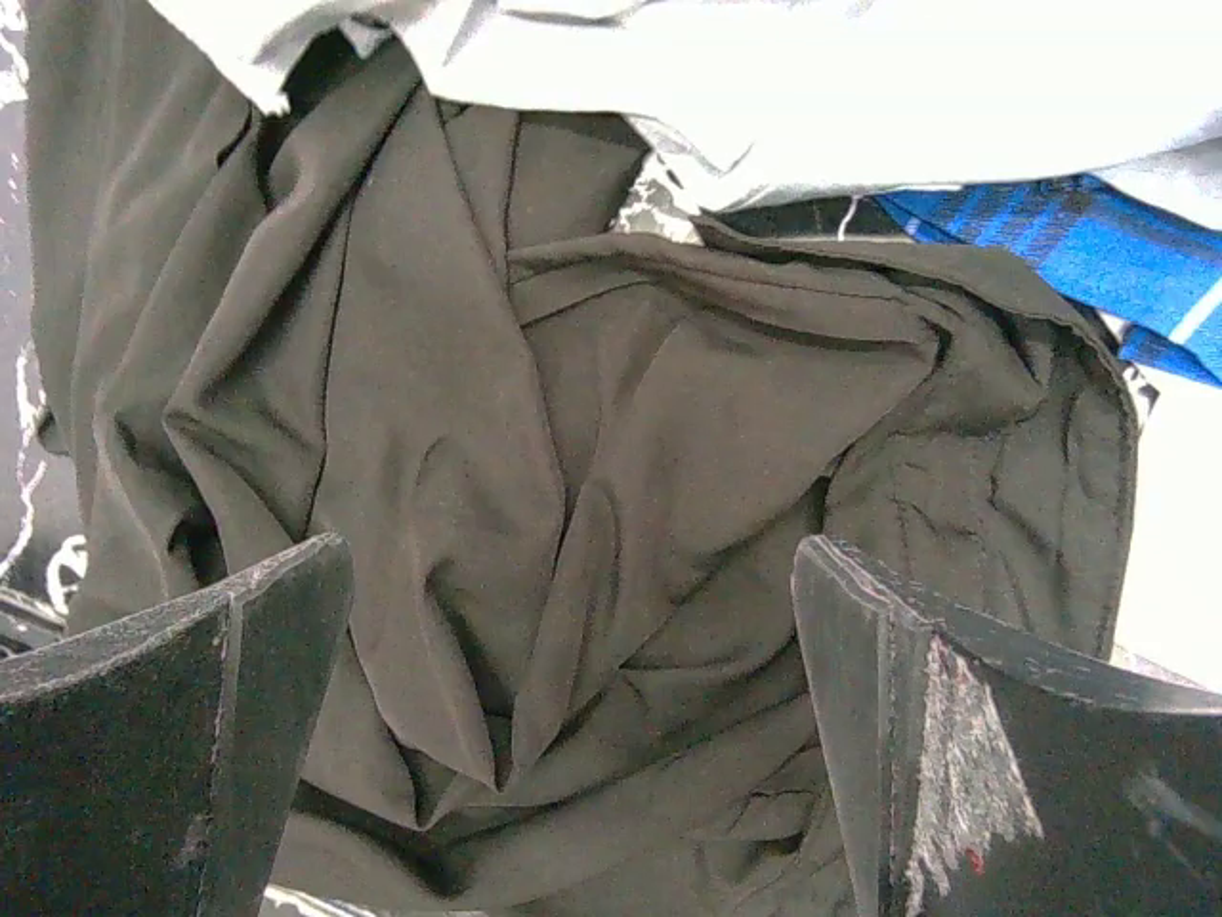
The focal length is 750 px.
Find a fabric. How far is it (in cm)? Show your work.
Position in the image: (363, 316)
Endpoints: (57, 423), (1117, 595)
Span in pixels = √((1117 - 57)² + (595 - 423)²) = 1074 px
Physical span ≈ 40.9 cm
Distance from the camera = focal length · physical span / span in pixels = 750 · 40.9 / 1074 = 28.6 cm
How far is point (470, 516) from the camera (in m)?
0.248
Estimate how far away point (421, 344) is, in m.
0.260
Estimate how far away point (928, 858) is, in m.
0.090
